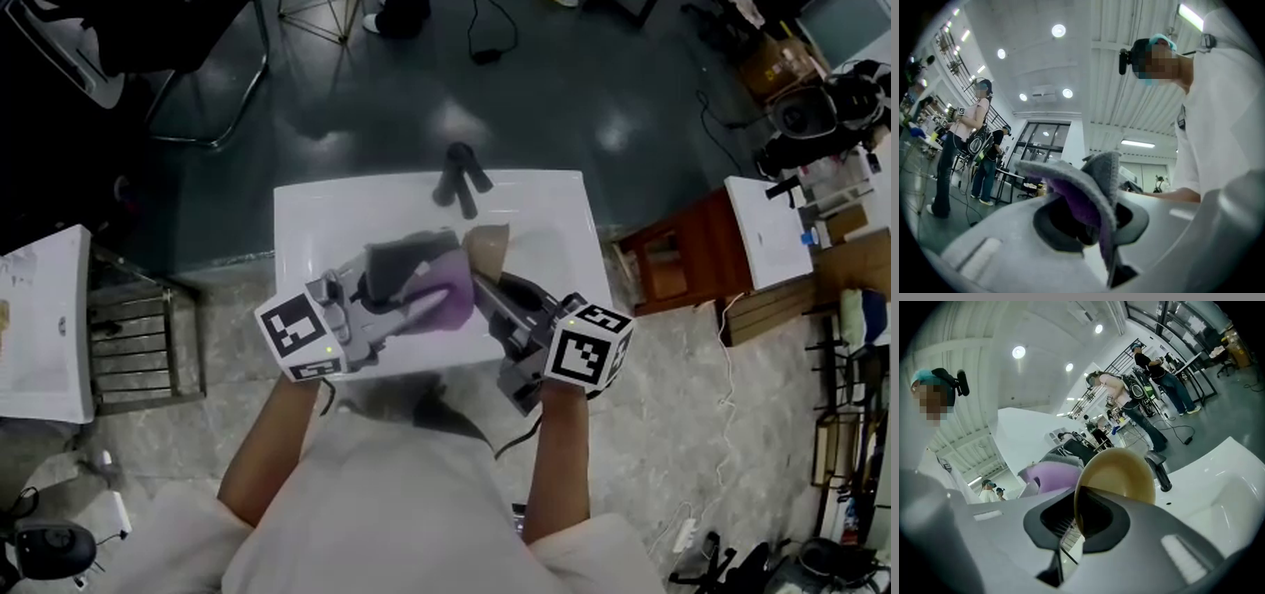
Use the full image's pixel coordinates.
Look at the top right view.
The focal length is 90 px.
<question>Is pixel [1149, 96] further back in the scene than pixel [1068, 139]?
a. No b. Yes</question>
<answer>a</answer>
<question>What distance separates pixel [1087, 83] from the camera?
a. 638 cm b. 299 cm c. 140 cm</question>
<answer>c</answer>
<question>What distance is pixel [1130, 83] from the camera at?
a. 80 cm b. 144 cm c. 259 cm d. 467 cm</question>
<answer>b</answer>
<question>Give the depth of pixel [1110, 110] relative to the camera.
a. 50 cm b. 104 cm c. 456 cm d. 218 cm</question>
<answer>d</answer>
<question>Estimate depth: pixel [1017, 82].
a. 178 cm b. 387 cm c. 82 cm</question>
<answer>b</answer>
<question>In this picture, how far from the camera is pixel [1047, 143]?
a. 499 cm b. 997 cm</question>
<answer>a</answer>
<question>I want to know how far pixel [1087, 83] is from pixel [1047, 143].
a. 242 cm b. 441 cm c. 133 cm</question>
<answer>b</answer>
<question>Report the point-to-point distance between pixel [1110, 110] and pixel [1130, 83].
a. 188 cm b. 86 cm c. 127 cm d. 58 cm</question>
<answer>b</answer>
